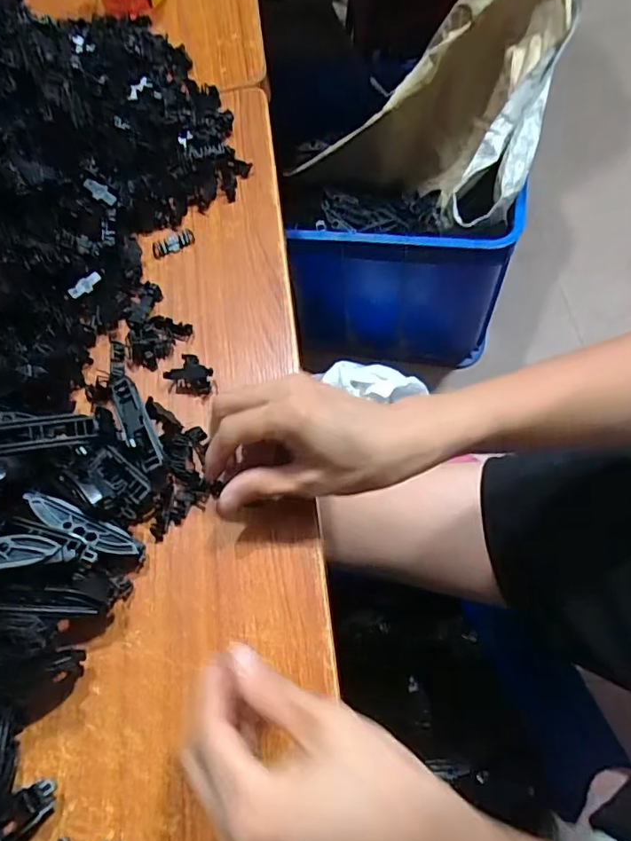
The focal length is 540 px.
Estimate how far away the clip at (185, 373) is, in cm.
37.9
